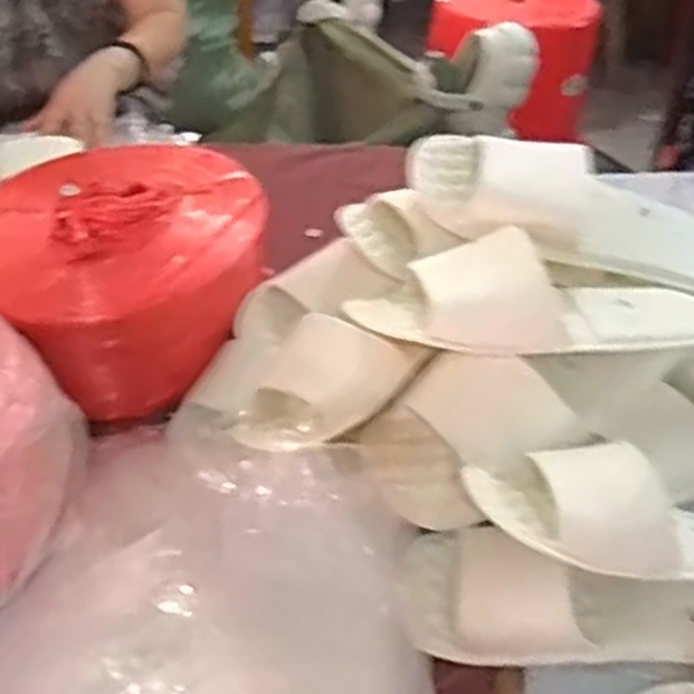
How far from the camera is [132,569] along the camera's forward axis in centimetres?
59.0

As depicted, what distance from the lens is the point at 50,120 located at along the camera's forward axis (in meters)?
1.027

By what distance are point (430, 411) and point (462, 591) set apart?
0.126m

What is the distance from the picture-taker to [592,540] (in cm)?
54.9

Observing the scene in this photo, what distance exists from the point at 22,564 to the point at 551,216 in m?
0.472

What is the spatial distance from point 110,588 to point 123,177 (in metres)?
0.403

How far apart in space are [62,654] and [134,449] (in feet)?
0.585

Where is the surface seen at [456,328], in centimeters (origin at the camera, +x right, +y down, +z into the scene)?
(7.3, -1.4, 63.3)

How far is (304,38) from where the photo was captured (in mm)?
1399

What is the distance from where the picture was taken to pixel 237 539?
58.9cm

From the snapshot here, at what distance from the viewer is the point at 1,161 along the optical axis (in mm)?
919

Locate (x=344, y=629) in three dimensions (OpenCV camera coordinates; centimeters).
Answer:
(-0.5, 17.8, 55.1)

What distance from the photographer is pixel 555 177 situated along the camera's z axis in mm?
702

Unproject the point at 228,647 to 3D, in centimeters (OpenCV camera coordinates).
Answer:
(-7.9, 19.2, 54.7)

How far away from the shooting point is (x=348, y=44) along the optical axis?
4.566 feet

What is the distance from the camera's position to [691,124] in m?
1.394

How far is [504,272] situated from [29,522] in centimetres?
38.4

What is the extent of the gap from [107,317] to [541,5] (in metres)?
0.912
